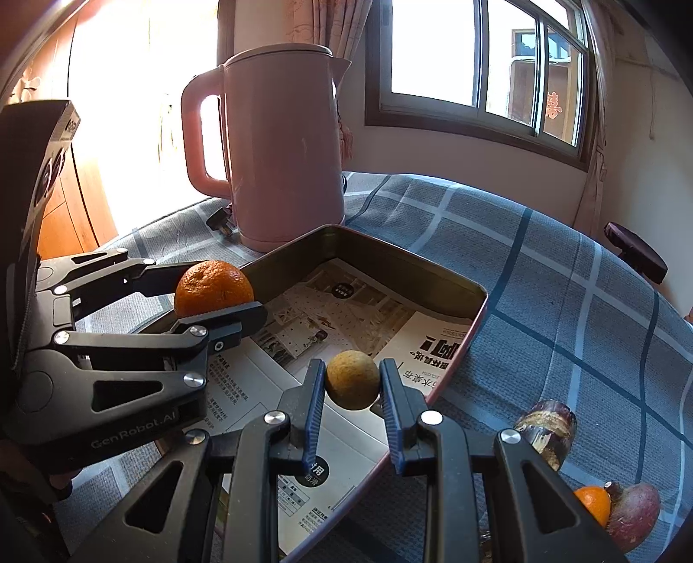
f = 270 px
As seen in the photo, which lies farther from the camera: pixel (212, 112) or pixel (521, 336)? Pixel (212, 112)
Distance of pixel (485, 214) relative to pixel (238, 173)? 29.2 cm
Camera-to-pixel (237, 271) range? 13.8 cm
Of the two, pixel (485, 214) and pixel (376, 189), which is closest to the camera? Pixel (485, 214)
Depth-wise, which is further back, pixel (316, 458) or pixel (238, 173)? Pixel (238, 173)
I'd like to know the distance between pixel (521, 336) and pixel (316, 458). 18.9 cm
